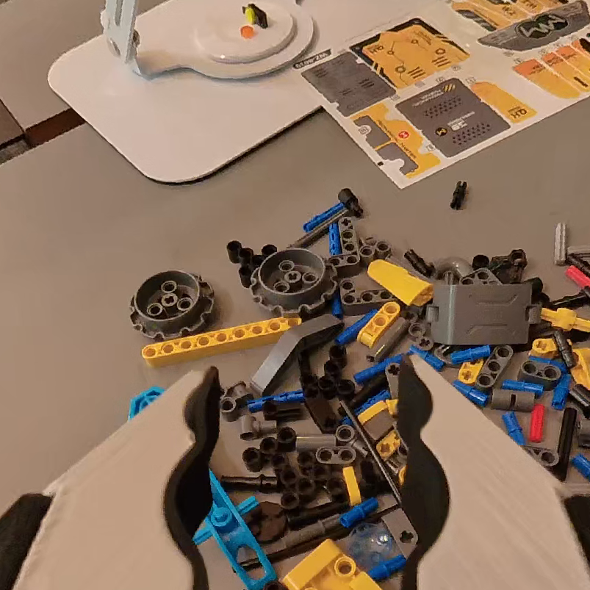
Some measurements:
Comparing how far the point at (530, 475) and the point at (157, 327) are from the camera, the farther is the point at (157, 327).
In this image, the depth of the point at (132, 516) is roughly 0.084 meters.
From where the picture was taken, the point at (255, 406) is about 0.240 meters away.
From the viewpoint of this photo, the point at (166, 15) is 0.456 meters away.
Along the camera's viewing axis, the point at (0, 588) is 0.071 meters out.
